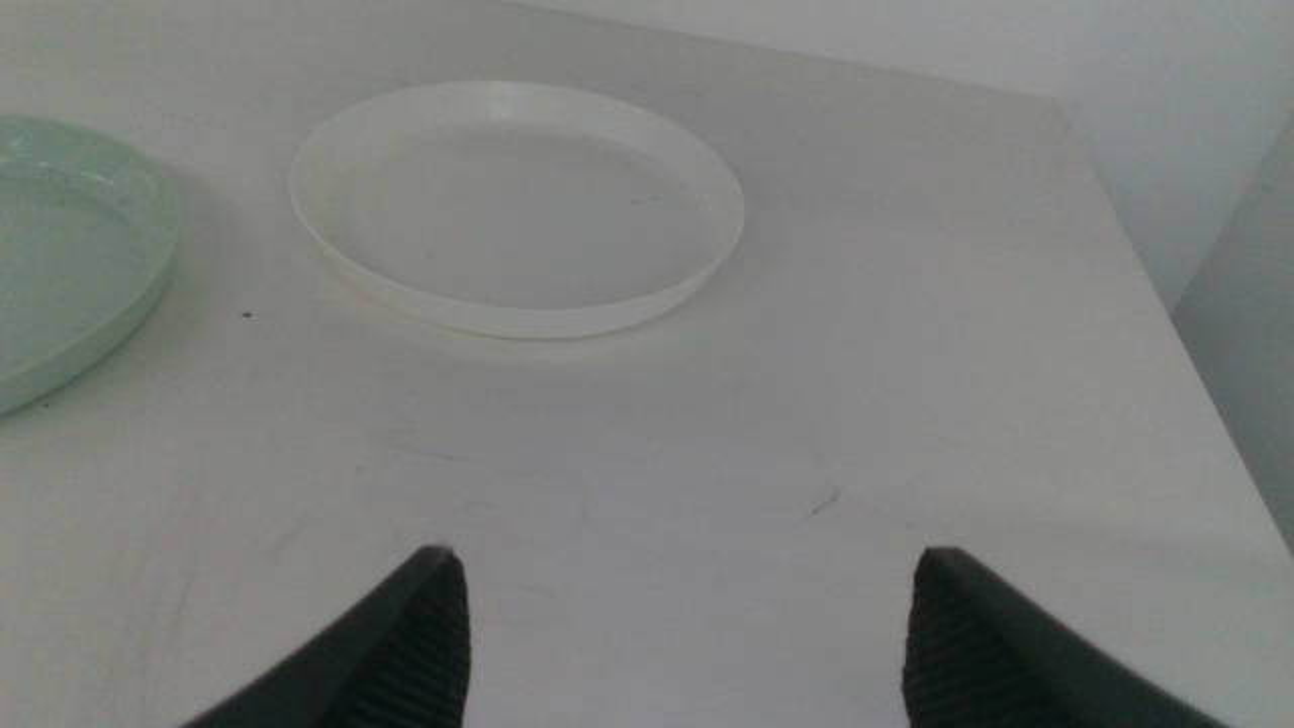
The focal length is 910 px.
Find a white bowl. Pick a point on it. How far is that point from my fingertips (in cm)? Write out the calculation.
Where the fingertips would meet: at (698, 605), depth ≈ 11.9 cm
White bowl: at (520, 203), depth ≈ 40.7 cm
Forward = object depth − fingertip depth = 40.7 − 11.9 = 28.8 cm
Right of the fingertips ≈ -6.3 cm
Down from the fingertips ≈ -10.2 cm
Distance = √(forward² + right² + down²) = √(28.8² + (-6.3)² + (-10.2)²) = 31.2 cm
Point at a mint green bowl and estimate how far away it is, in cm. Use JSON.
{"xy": [71, 251], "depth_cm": 34.2}
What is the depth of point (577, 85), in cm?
50.8
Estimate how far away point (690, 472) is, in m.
0.306
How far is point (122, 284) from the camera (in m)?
0.334
